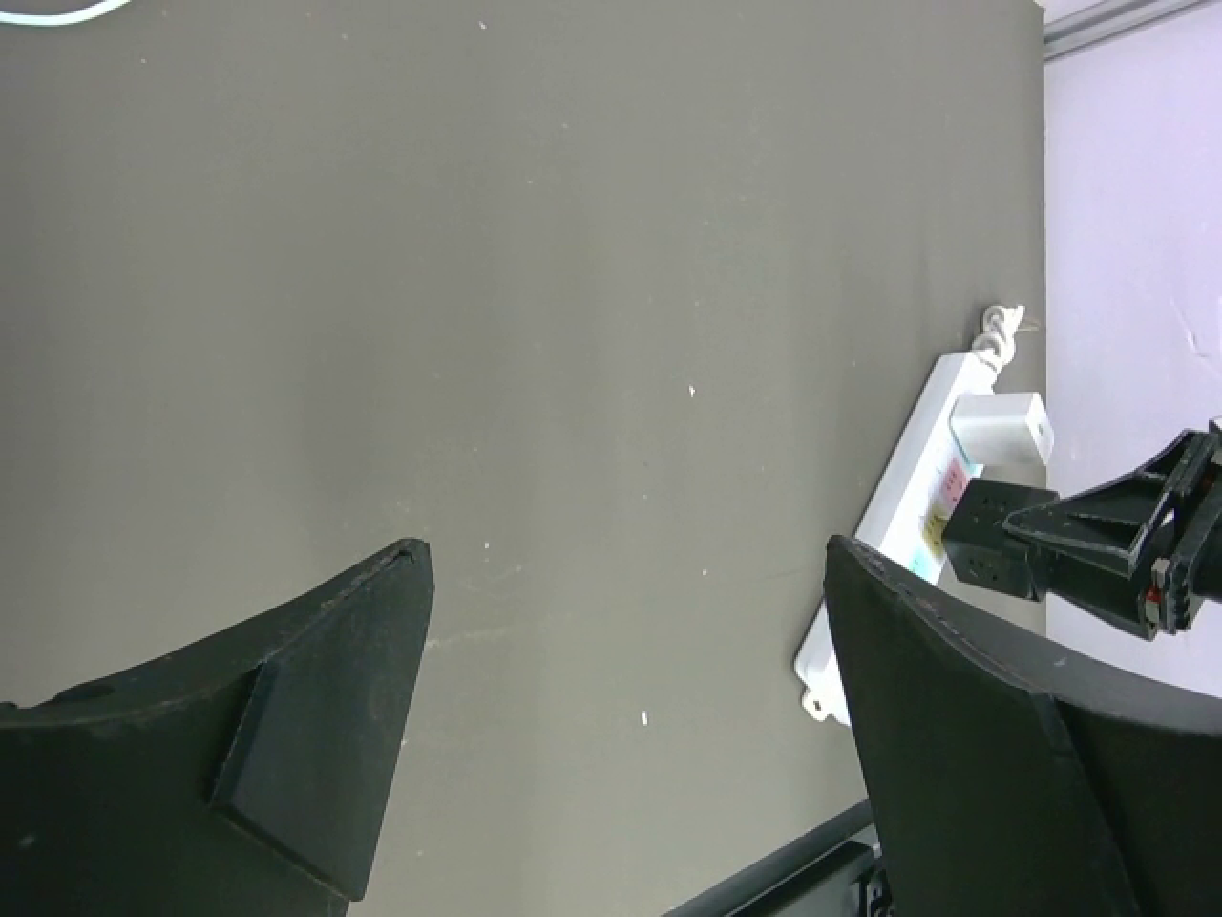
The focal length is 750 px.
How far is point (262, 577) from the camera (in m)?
0.286
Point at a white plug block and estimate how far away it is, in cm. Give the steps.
Position in the image: (999, 428)
Edge pixels: (1002, 394), (1002, 465)
Span in pixels = 465 - 394 = 71 px
Actual span ≈ 5.5 cm
Distance from the camera = focal length · actual span / span in pixels = 750 · 5.5 / 71 = 58.1 cm
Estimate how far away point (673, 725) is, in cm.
42.6
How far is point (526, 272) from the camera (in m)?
0.359
